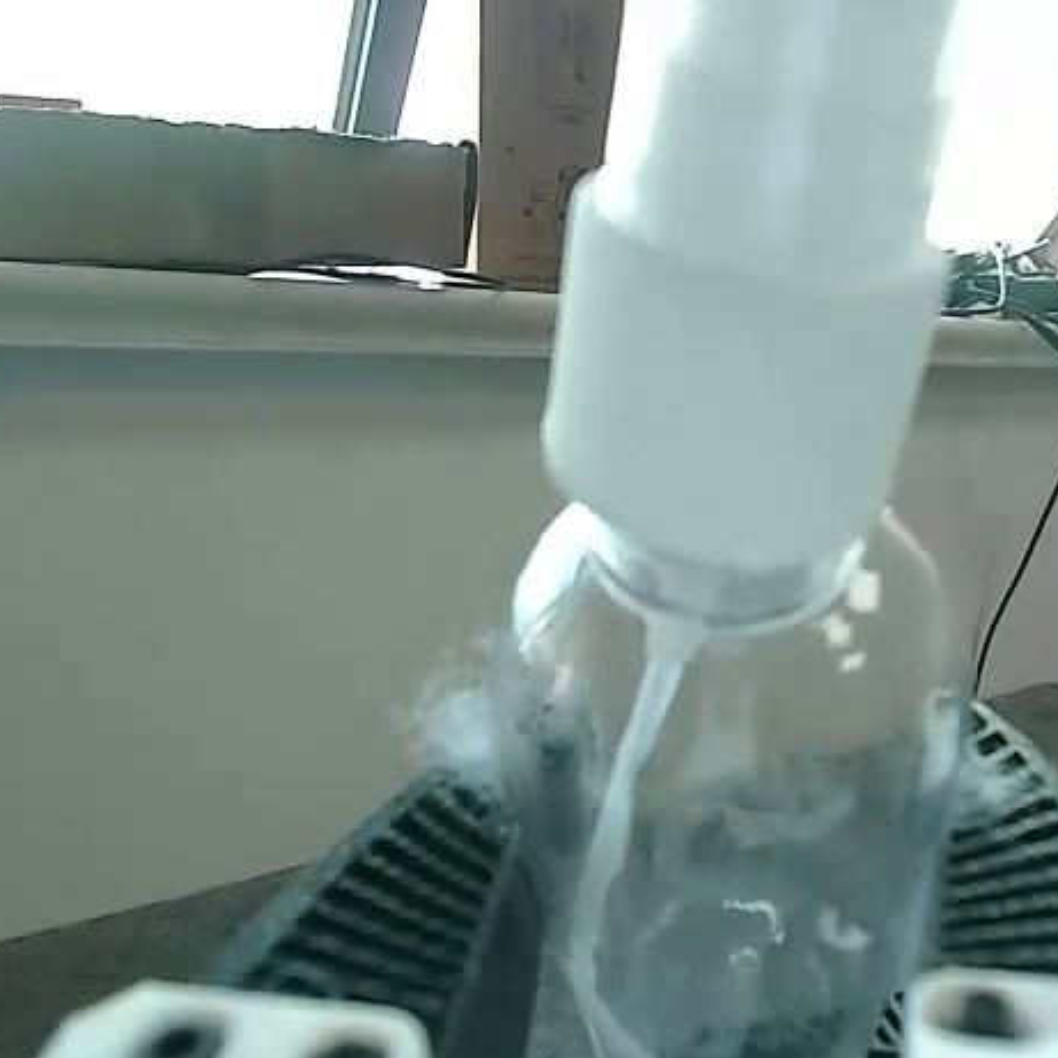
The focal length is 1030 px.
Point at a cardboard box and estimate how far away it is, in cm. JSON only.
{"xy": [58, 184], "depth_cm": 38.0}
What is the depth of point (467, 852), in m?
0.097
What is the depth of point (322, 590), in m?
0.478
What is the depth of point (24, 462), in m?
0.399
